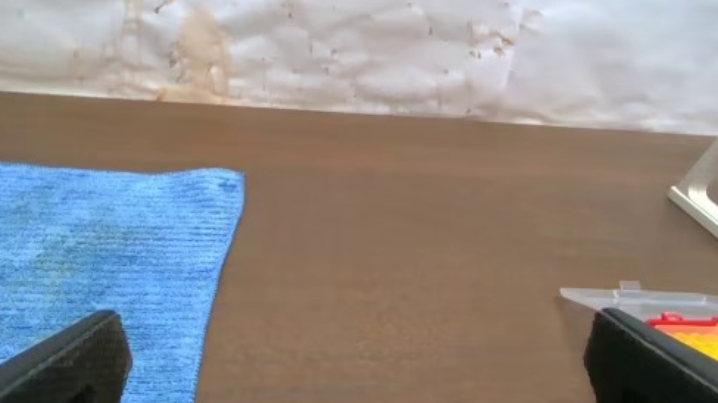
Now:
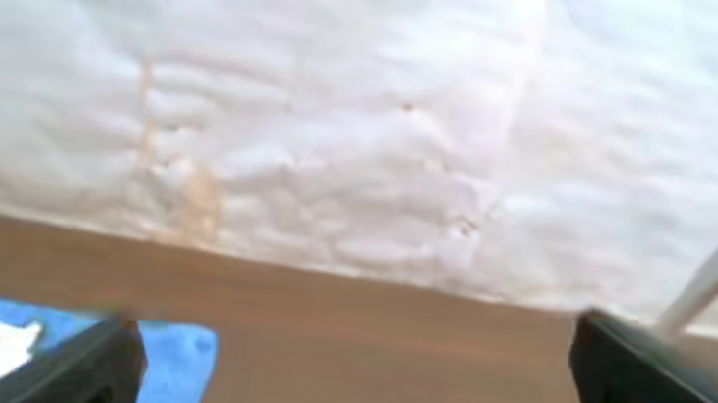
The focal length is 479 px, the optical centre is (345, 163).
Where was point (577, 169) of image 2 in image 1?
out of view
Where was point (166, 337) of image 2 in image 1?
[188, 181]
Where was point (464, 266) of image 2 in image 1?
[500, 89]
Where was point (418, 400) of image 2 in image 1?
[462, 216]
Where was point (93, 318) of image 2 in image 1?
[111, 172]
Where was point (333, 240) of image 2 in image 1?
[354, 76]
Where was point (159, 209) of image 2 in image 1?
[161, 64]
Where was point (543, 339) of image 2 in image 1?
[590, 153]
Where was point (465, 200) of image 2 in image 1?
[497, 12]
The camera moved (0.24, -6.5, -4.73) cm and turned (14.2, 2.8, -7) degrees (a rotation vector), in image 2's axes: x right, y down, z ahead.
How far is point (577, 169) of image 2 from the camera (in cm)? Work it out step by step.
Same point in image 1: out of view, so can't triangulate
Depth: about 66.0 cm
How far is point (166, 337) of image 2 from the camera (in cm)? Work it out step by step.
Same point in image 1: (188, 181)
Lens distortion: small
Corrected for the turn = (188, 181) rotated by (-14.2, -2.8, 7) degrees = (147, 282)
Shift in y = 282 - 337 = -55 px
Pixels from centre = 282 - 163 = 119 px
Depth = (focal length * move down - pixels from centre * move ahead) / shift = (479 * (-6.5) - 119 * (-4.73)) / (-55) = (-3113.5 - (-562.87)) / (-55) = -2550.63 / (-55) = 46.4 cm
